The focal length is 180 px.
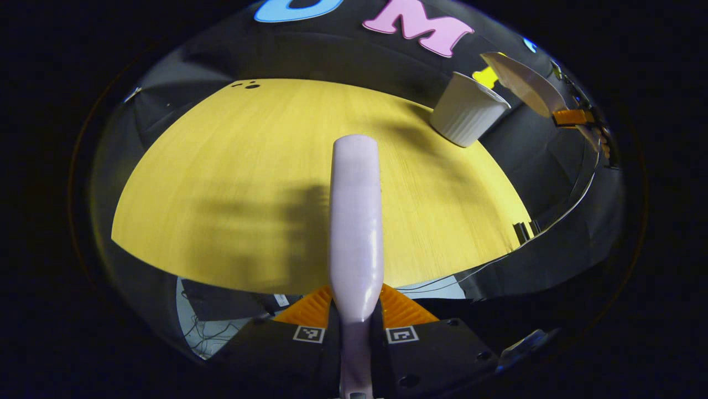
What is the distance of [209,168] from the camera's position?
18.7 cm

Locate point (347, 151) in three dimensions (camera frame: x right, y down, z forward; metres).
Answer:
(-0.005, -0.045, 0.133)

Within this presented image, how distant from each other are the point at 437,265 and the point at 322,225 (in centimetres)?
16.1

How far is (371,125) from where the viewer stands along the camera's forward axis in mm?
356

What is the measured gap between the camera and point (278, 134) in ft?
0.855

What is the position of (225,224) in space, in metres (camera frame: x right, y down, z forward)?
(-0.141, 0.027, 0.158)

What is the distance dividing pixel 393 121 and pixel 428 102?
396 mm

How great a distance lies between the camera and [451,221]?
0.255m

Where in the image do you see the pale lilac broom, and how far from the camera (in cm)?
(357, 216), 11.4 cm

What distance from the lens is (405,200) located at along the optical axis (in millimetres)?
252

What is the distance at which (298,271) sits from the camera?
6.25 inches

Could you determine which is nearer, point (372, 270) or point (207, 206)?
point (372, 270)

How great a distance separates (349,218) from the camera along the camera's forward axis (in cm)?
11.3

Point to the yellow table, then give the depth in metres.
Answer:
(221, 183), 0.182 metres

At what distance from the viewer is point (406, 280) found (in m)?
0.182

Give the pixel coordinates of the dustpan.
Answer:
(525, 83)

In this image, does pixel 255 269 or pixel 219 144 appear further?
pixel 219 144

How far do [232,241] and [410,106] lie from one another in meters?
0.689

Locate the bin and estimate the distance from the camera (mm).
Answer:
(467,111), 357 mm

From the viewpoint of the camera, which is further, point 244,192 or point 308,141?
point 308,141

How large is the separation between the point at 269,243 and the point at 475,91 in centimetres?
58.2
